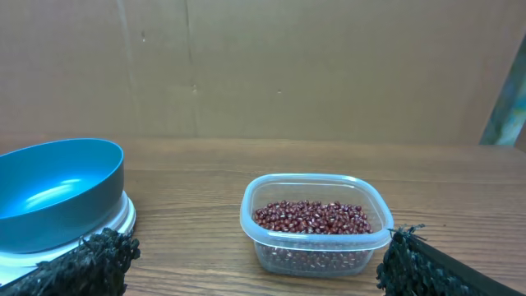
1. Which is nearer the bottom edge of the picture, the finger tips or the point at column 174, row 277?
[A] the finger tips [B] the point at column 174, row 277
B
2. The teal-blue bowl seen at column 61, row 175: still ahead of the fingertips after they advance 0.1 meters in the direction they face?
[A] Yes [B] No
A
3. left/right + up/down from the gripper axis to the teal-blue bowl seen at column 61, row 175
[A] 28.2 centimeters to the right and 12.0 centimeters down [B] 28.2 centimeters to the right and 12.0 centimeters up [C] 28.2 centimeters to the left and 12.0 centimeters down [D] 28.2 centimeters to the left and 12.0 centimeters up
C
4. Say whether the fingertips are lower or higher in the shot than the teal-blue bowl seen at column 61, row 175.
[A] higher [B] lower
B
